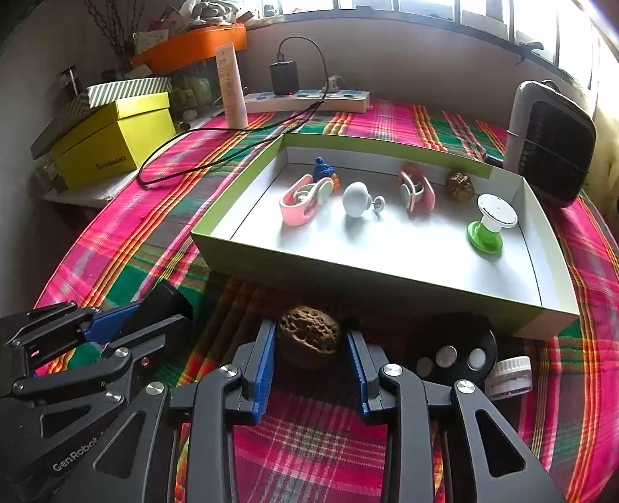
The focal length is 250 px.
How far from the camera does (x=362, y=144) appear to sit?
20.5cm

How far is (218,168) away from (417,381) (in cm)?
27.8

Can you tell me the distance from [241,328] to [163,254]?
0.102 m

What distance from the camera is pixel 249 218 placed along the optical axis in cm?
18.9

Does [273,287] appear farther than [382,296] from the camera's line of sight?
Yes

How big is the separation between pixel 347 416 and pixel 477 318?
0.078 metres

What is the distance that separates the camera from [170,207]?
8.74 inches

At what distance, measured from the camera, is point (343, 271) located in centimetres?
11.2

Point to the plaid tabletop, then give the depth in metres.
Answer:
[308,465], 0.081 metres

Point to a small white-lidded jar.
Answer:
[510, 377]

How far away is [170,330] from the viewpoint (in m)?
0.112

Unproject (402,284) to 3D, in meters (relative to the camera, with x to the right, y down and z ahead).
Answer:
(0.042, 0.014, 0.105)

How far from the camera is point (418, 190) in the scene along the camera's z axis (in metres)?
0.185

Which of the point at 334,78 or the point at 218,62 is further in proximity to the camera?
the point at 334,78

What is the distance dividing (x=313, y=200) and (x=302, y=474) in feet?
0.562

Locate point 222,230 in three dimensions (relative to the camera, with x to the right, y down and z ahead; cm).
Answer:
(-6.0, -1.5, 16.4)

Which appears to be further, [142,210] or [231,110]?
[231,110]

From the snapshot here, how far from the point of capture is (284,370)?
115mm

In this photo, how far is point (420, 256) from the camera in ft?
0.504

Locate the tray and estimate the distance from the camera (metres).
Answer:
(389, 279), 0.105 metres
